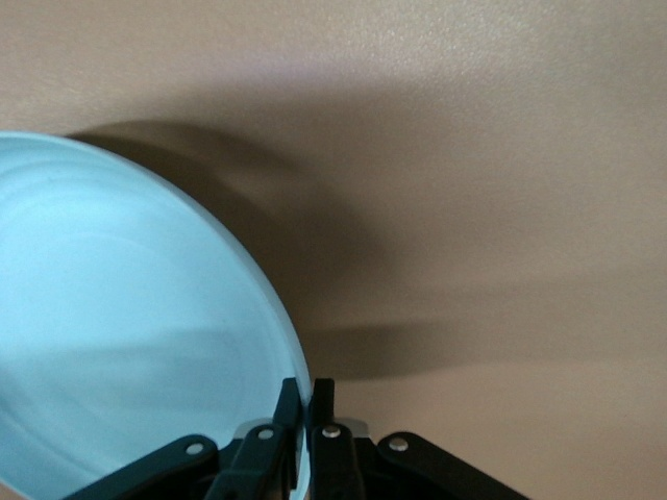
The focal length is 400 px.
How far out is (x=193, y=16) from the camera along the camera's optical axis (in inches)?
5.48

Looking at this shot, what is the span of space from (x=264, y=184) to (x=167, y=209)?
3.8 cm

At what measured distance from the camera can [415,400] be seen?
0.643 feet

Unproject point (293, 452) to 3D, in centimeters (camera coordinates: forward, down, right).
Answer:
(12.5, 6.3, -1.3)

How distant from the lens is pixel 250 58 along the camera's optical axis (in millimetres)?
143

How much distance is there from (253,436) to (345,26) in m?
0.135

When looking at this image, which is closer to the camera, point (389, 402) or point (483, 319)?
point (483, 319)

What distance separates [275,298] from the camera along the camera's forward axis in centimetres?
15.8

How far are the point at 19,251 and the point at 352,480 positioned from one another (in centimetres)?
17.1

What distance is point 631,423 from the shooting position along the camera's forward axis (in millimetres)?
192

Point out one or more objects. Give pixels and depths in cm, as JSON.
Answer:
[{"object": "light blue plate", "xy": [126, 333], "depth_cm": 18.3}]

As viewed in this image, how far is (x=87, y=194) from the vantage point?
15.5cm

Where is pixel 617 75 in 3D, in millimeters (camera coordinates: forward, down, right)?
(136, -60, 96)

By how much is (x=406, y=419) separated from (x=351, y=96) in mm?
154

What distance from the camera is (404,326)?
0.592 feet

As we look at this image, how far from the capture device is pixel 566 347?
17.9cm

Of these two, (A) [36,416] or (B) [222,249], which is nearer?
(B) [222,249]

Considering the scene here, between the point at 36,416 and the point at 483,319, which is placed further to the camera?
the point at 36,416
